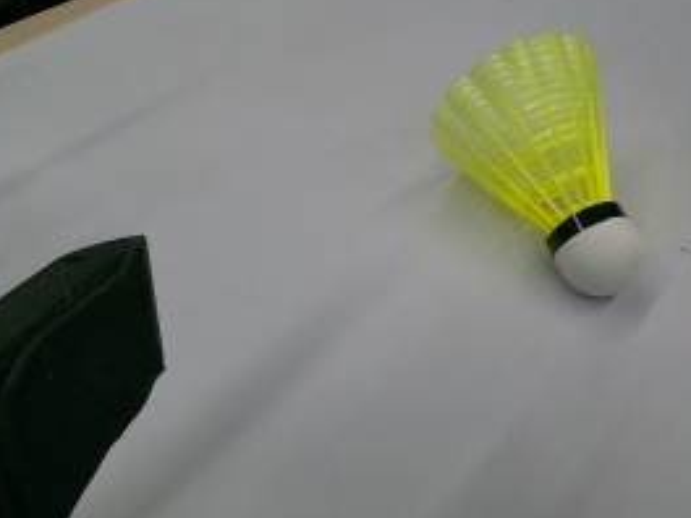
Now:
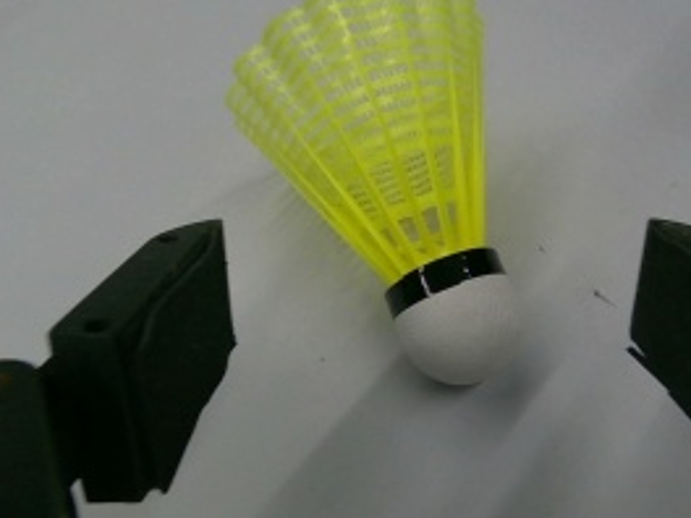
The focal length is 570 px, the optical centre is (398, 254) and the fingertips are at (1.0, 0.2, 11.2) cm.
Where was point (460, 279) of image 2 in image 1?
[602, 218]
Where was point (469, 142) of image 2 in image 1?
[600, 137]
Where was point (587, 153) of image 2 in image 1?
[662, 164]
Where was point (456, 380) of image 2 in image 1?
[599, 292]
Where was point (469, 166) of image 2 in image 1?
[601, 151]
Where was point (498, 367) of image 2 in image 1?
[628, 281]
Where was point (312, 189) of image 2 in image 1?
[496, 170]
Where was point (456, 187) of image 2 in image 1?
[594, 164]
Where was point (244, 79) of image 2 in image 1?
[452, 99]
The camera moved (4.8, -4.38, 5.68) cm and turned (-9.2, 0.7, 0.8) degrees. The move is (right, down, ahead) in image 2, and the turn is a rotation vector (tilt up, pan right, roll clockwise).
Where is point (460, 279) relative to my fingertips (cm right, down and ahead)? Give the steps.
Match in image 1: (602, 218)
Lens distortion: small
With the camera's turn undone = (602, 218) rotated by (9.2, -0.7, -0.8) degrees = (598, 122)
Parallax in y = 122 - 279 = -157 px
Pixels from centre = 122 - 254 = -132 px
Depth = (focal length · move down - pixels from centre · move ahead) / parallax = (570 · (-4.38) - (-132) · 5.68) / (-157) = (-2496.6 - (-749.76)) / (-157) = -1746.84 / (-157) = 11.1 cm
Right of the camera = (x - centre x) · depth / focal length = (460 - 398) · 11.1 / 570 = 1.2 cm
Down from the camera = (y - centre y) · depth / focal length = (279 - 254) · 11.1 / 570 = 0.5 cm
Offset = (right, down, depth) - fingertips = (1.2, 0.5, 11.1) - (1.0, 0.2, 11.2) = (0.2, 0.3, -0.1) cm
If I closed now, would that point be between the fingertips? yes
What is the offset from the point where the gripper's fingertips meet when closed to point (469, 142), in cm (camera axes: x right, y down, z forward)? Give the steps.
Match in image 1: (600, 137)
Lens distortion: small
With the camera's turn undone = (600, 137) rotated by (9.2, -0.7, -0.8) degrees = (599, 35)
Parallax in x = 599 - 469 = 130 px
Pixels from centre = 599 - 398 = 201 px
Depth = (focal length · move right - pixels from centre · move ahead) / parallax = (570 · 4.8 - 201 · 5.68) / 130 = (2736 - 1141.68) / 130 = 1594.32 / 130 = 12.3 cm
Right of the camera = (x - centre x) · depth / focal length = (469 - 398) · 12.3 / 570 = 1.5 cm
Down from the camera = (y - centre y) · depth / focal length = (142 - 254) · 12.3 / 570 = -2.4 cm
Offset = (right, down, depth) - fingertips = (1.5, -2.4, 12.3) - (1.0, 0.2, 11.2) = (0.5, -2.6, 1.1) cm
If I closed now, would that point be between the fingertips? no
